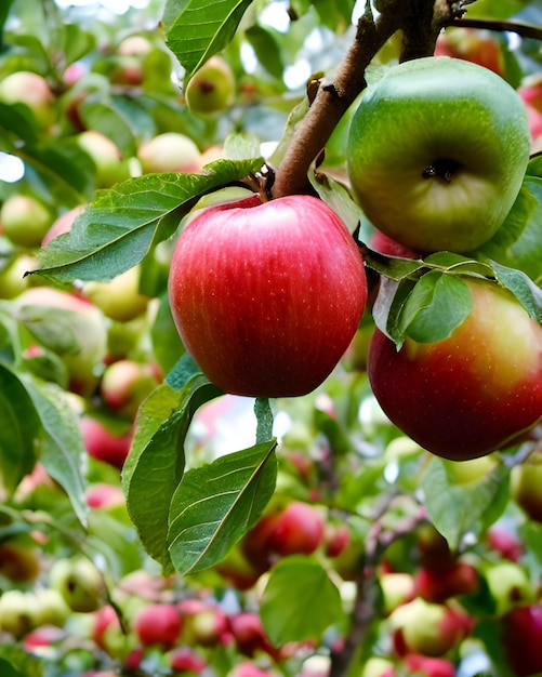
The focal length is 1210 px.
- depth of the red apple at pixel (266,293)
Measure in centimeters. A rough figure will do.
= 44
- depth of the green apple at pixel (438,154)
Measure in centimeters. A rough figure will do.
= 47
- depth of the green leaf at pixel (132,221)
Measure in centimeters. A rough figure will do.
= 47
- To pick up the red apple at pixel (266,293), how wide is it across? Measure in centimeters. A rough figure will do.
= 7
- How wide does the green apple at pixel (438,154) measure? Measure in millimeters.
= 76
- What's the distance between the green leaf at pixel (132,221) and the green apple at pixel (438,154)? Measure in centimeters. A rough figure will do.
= 12
